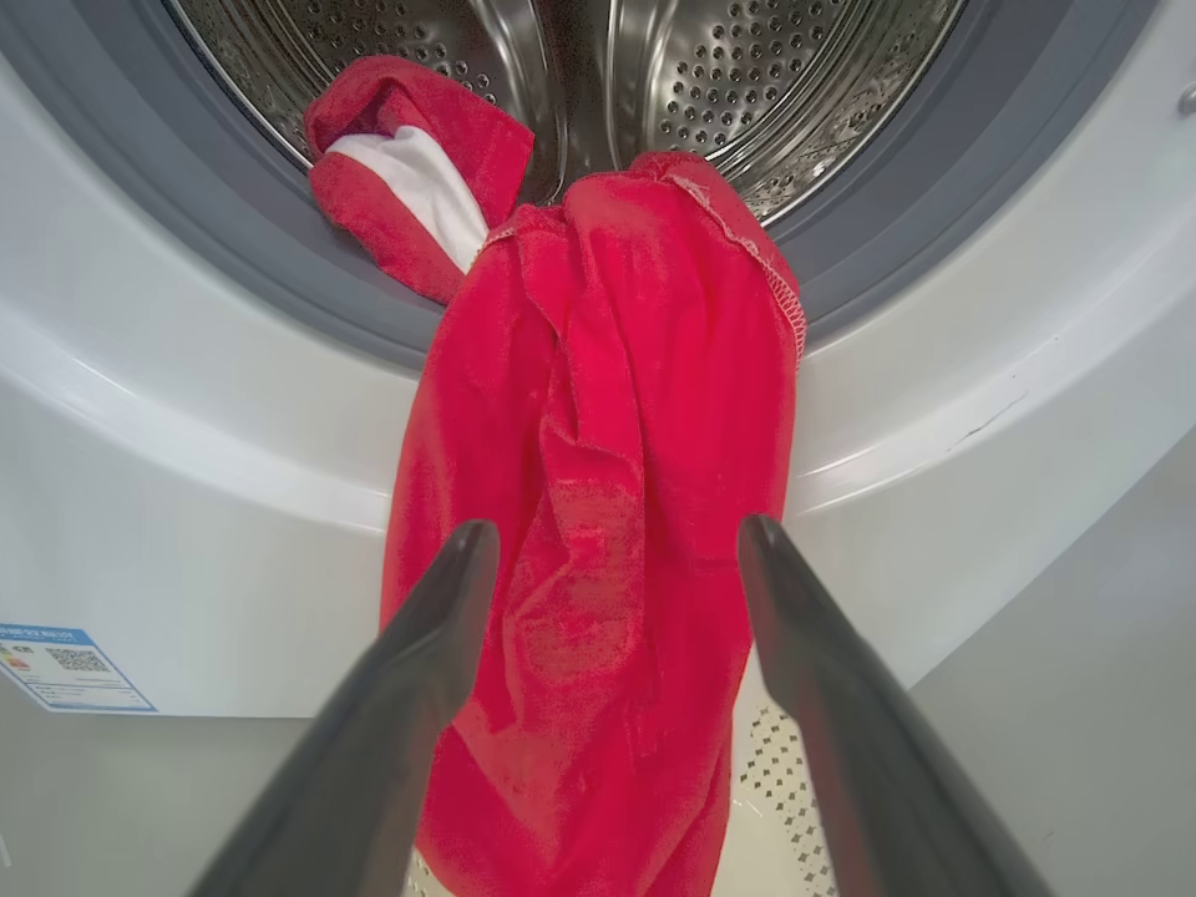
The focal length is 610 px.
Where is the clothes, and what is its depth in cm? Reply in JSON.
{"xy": [589, 498], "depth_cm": 18.3}
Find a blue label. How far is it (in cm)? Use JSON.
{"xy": [55, 668], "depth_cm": 33.6}
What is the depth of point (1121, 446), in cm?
25.1
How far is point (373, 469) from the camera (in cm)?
25.7
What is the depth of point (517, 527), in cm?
20.1
